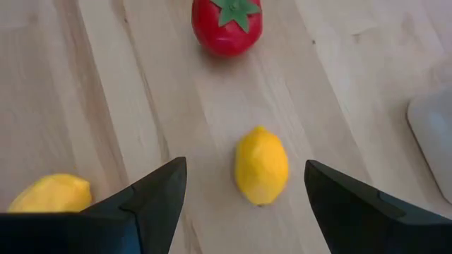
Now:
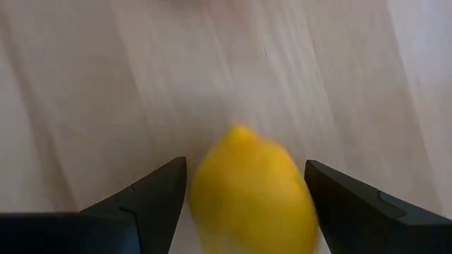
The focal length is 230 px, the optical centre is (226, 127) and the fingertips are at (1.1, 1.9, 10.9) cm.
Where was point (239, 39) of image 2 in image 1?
[251, 89]
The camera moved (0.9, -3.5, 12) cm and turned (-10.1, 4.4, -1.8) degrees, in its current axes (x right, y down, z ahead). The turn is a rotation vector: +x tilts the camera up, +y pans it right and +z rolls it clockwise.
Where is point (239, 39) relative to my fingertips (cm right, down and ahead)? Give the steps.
In image 1: (251, 89)
Lens distortion: small
With the camera's turn undone = (251, 89) rotated by (10.1, -4.4, 1.8) degrees = (236, 47)
Parallax in y = 47 - 39 = 8 px, too small to triangulate
Depth by eye ~ 11.5 cm
Right of the camera = (x - centre x) * depth / focal length = (239 - 226) * 11.5 / 230 = 0.7 cm
Down from the camera = (y - centre y) * depth / focal length = (39 - 127) * 11.5 / 230 = -4.4 cm
Offset = (right, down, depth) - fingertips = (0.7, -4.4, 11.5) - (1.1, 1.9, 10.9) = (-0.4, -6.3, 0.6) cm
Would closing now pinch that exact spot? no
